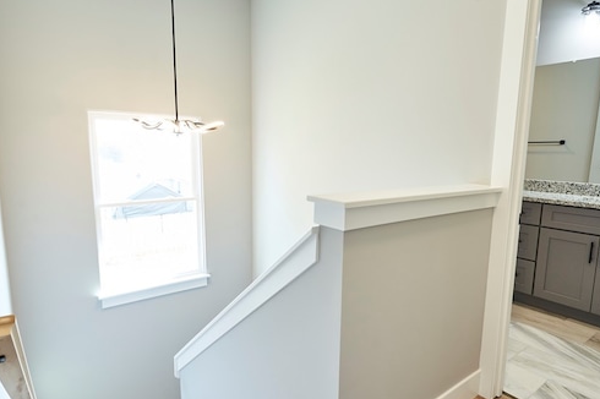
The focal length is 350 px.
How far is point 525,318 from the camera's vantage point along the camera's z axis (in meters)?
2.64

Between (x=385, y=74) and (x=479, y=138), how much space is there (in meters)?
0.71

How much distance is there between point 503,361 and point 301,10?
2565 millimetres

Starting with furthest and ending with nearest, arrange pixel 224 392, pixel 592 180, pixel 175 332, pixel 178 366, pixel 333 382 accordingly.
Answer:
pixel 175 332
pixel 592 180
pixel 178 366
pixel 224 392
pixel 333 382

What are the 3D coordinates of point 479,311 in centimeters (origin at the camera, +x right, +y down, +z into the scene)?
(85, 53, 162)

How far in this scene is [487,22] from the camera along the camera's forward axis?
1.55 meters

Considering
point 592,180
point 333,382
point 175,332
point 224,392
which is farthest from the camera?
point 175,332

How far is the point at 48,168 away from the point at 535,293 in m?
3.84

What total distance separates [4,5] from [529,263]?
4.19 metres

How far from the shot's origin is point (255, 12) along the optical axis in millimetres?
3133

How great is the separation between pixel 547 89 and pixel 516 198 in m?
1.96

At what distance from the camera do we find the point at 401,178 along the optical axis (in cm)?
202

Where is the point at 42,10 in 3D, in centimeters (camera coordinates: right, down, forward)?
(-173, -127, 242)

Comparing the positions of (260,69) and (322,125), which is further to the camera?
(260,69)

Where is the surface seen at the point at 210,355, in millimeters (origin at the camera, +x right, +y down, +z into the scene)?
(-475, 828, 1870)

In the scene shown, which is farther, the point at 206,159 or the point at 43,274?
the point at 206,159

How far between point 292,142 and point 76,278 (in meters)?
1.97

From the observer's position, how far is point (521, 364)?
2.00 meters

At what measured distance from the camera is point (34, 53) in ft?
7.98

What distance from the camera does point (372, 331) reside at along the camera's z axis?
46.7 inches

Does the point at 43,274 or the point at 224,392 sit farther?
the point at 43,274

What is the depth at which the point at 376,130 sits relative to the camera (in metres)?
2.13

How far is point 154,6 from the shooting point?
277 centimetres
